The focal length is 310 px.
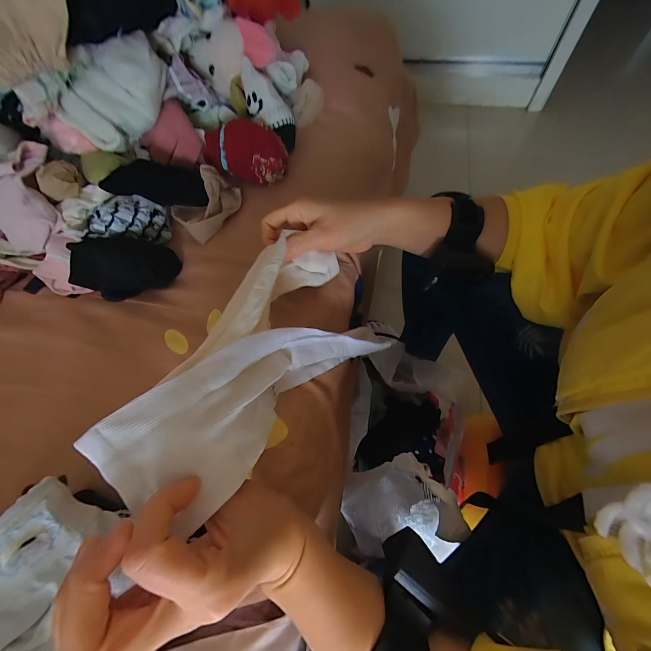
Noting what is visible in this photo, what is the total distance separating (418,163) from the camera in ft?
4.445

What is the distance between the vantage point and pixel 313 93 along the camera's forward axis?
1.444ft

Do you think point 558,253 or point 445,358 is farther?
point 445,358

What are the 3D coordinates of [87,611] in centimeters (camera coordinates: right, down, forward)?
(-9.7, 11.7, 12.5)

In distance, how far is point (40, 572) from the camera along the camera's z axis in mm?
184

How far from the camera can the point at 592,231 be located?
285 mm

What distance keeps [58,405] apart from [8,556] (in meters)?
0.153

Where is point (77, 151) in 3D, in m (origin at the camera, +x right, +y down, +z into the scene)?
(-0.287, -0.201, 0.354)

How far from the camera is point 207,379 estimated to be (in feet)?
0.653

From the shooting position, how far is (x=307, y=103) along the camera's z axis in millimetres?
456

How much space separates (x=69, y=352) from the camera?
0.324 m

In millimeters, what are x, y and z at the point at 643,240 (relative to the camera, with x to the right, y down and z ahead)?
(249, -66, 239)

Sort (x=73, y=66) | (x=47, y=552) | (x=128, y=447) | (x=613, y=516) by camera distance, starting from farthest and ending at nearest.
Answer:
(x=73, y=66), (x=47, y=552), (x=128, y=447), (x=613, y=516)

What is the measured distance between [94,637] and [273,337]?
0.590 ft

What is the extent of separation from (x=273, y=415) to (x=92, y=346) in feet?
0.736

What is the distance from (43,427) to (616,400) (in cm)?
47.1

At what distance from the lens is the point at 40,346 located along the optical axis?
33.1cm

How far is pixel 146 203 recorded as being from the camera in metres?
0.362

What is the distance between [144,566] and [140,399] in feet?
0.270

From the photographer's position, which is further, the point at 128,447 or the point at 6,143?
the point at 6,143

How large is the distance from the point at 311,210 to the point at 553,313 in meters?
0.302

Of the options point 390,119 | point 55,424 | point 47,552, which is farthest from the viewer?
point 390,119
